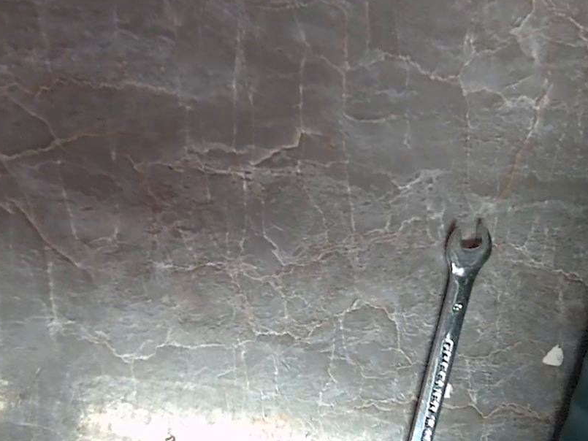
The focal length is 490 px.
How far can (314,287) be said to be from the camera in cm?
17.5

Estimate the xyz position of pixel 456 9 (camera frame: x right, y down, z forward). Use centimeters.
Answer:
(5.3, -6.4, 17.8)

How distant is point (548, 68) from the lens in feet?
0.615

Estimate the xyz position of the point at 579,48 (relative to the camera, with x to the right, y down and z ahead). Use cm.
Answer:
(10.0, -5.5, 18.9)

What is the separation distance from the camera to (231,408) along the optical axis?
0.171 metres

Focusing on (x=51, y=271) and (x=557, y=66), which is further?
(x=557, y=66)

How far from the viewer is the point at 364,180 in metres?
0.176

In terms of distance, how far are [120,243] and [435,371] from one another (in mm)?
123

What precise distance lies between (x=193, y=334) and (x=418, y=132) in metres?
0.102

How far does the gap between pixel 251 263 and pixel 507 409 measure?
0.397 feet

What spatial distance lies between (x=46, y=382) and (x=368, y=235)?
12.1 centimetres

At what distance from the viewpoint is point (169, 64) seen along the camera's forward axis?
0.519 ft

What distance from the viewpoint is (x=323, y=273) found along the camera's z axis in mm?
175

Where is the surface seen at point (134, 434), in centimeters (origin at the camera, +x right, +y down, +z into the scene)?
(-5.7, 7.2, 16.4)

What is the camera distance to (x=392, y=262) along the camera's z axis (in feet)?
0.593

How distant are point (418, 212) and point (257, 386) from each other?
0.271 feet

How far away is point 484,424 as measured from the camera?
196 mm

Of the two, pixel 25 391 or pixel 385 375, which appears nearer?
pixel 25 391

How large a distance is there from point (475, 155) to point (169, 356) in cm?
12.8

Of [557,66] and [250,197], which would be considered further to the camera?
[557,66]

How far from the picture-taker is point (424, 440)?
0.187 metres
